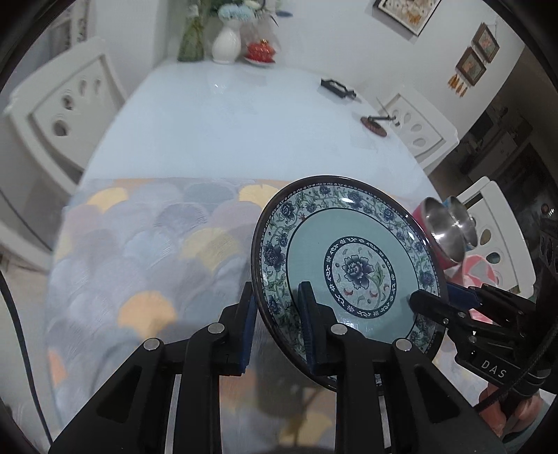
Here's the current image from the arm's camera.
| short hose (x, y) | Not visible. |
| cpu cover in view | No. |
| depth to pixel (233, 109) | 364mm. |
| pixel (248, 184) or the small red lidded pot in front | Pixel (248, 184). |
